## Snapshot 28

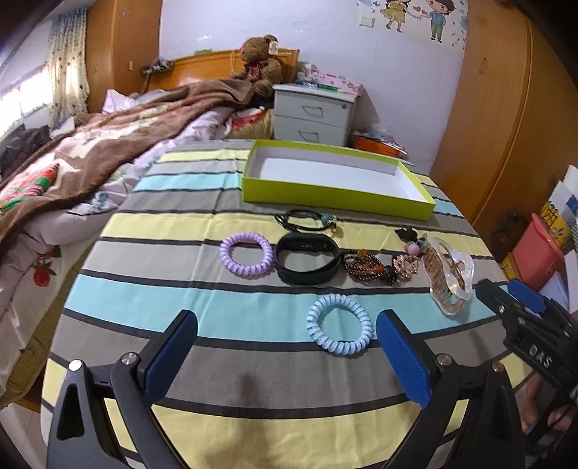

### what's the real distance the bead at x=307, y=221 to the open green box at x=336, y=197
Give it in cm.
4.9 cm.

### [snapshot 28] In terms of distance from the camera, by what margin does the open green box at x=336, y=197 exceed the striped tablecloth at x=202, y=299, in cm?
9.2 cm.

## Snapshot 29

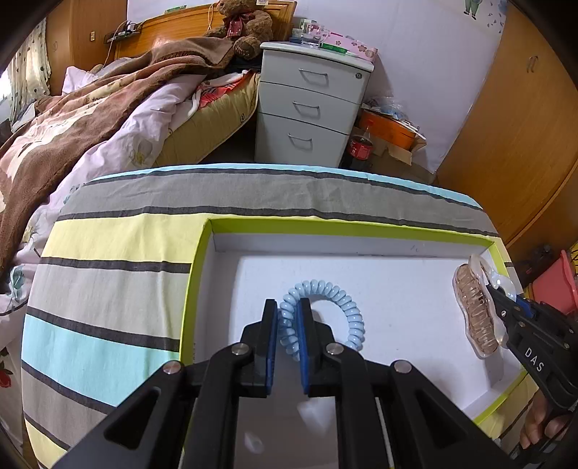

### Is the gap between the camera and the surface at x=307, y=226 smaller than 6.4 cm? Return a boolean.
False

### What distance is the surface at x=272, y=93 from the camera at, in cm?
69.1 cm.

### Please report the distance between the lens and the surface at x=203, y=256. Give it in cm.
11.7 cm.

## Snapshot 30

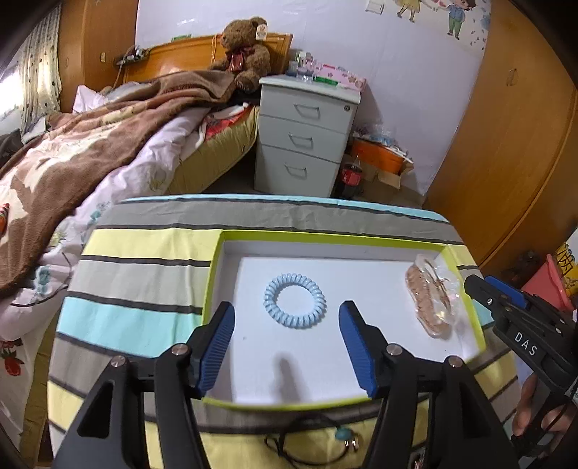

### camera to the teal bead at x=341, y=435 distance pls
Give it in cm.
11.9 cm.

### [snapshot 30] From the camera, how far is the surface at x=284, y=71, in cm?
90.4 cm.

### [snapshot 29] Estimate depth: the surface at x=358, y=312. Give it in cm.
13.0 cm.

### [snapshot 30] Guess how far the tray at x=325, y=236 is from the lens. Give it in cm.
21.8 cm.

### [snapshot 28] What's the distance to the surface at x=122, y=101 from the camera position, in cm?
111.6 cm.

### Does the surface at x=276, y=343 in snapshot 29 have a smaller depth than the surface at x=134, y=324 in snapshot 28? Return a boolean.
True

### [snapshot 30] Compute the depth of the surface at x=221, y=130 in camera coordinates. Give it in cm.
71.4 cm.

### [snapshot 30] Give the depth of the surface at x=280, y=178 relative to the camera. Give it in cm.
101.8 cm.

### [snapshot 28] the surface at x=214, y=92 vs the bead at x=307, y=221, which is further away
The surface at x=214, y=92.

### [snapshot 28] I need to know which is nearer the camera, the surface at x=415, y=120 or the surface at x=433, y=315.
The surface at x=433, y=315.

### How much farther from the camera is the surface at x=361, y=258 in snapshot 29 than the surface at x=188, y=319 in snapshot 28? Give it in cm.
5.9 cm.

